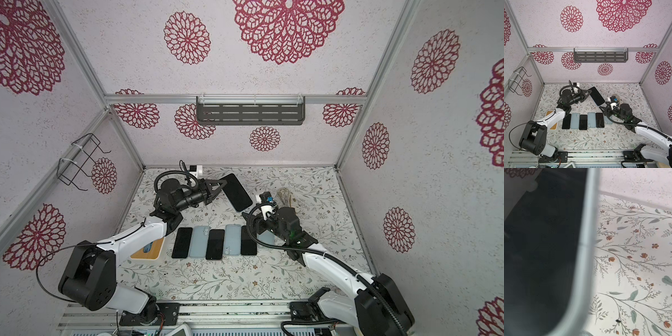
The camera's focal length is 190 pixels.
Give me the range from the camera to point x=633, y=223. Roughly is fine.
52 cm
Give me the range from the camera to point x=630, y=236. Roughly is fine.
48 cm
Give me the range from the camera to point x=670, y=212. Roughly is fine.
52 cm
Give me the range from the camera to point x=617, y=234. Roughly is fine.
50 cm
Give me the range from the camera to point x=589, y=334. Roughly is fine.
33 cm
Give me the range from the camera to point x=624, y=244. Roughly is fine.
47 cm
